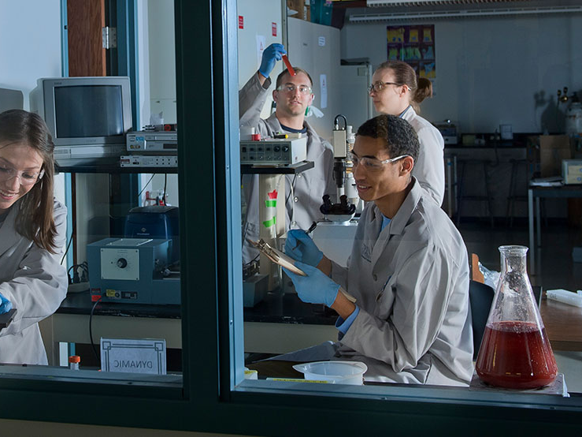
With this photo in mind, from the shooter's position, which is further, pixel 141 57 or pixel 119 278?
pixel 141 57

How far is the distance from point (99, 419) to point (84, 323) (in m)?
0.99

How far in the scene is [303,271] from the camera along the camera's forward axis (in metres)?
2.14

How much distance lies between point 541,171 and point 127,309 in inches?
67.0

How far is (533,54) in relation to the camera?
3.02m

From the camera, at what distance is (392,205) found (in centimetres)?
207

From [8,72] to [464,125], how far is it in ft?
5.18

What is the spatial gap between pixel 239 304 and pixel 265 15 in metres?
1.20

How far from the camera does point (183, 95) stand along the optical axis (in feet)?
4.08

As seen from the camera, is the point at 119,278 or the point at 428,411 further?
the point at 119,278

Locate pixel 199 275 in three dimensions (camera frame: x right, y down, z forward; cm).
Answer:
(-12, 8, 126)

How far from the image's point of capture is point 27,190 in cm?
230

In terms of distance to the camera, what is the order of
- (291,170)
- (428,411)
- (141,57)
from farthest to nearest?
(141,57) > (291,170) > (428,411)

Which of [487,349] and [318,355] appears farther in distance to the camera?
[318,355]

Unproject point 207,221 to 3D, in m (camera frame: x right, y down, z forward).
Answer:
(-0.11, 0.00, 1.25)

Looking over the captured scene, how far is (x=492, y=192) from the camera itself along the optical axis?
2.73 m

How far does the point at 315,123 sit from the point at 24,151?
78 cm

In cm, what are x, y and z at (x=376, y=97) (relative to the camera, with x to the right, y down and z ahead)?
(21, -30, 236)

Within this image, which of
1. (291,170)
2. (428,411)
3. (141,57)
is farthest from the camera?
(141,57)

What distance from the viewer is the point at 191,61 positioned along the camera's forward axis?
1.24 meters

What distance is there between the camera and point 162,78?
192 cm

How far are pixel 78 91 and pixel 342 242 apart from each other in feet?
4.83

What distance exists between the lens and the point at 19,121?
8.24 feet
